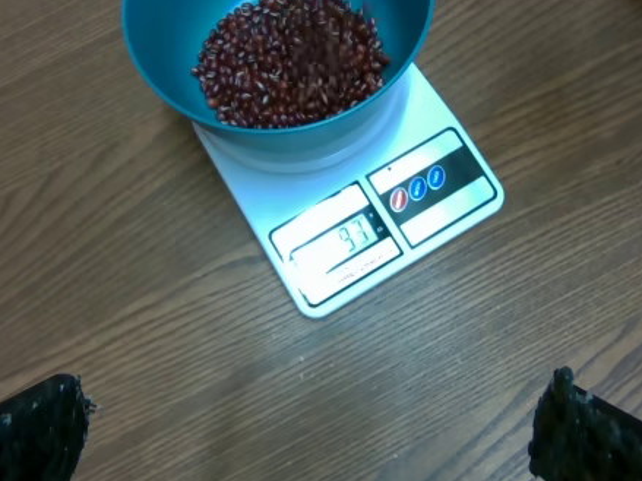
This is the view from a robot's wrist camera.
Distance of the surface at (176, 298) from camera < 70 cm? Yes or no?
yes

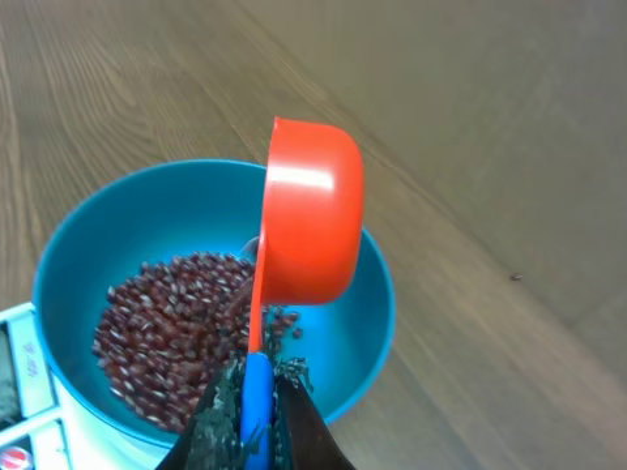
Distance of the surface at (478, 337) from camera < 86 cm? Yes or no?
yes

